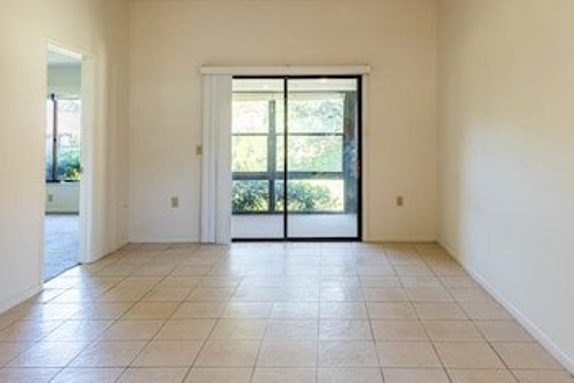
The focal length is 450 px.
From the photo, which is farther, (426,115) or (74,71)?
(74,71)

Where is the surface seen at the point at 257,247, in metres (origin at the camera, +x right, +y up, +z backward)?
(-0.30, -0.64, -5.26)

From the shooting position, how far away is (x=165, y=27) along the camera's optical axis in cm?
553

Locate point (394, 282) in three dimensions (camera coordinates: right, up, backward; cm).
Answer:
(92, -76, -370)

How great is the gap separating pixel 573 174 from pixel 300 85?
388 centimetres

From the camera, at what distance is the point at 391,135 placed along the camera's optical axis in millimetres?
5281

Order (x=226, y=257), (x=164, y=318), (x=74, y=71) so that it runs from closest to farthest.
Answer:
(x=164, y=318), (x=226, y=257), (x=74, y=71)

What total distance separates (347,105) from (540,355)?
3.80 metres

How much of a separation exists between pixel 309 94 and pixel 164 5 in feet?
6.55

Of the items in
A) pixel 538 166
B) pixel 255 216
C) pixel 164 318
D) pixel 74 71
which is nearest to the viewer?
pixel 538 166

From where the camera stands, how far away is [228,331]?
2820mm

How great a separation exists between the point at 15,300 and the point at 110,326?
930mm

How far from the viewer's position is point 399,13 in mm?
5171

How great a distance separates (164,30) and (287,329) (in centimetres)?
414

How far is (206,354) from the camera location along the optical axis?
2514 millimetres

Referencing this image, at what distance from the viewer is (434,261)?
14.2ft

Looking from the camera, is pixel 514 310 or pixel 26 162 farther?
pixel 26 162

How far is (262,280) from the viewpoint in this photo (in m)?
3.91

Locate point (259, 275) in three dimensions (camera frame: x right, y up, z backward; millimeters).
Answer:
(-215, -736, -4069)

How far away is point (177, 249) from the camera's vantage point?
5.26 metres

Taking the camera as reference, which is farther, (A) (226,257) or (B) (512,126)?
(A) (226,257)

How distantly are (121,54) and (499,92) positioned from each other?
4166mm

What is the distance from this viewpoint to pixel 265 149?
5.69m
